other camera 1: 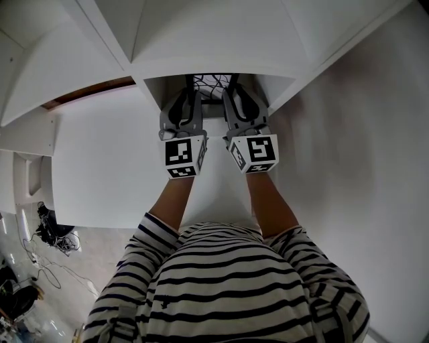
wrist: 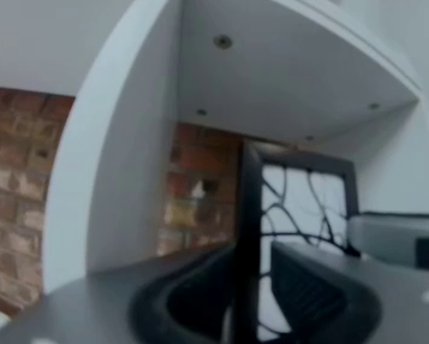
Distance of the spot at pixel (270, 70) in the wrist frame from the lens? 0.142m.
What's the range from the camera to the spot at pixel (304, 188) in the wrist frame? 0.119m.
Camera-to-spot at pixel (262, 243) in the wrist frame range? 0.113m.
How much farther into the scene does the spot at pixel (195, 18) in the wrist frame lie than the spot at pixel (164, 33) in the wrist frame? 0.021m.
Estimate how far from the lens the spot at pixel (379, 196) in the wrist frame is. 0.168m.
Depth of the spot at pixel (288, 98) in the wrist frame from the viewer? 0.180m.
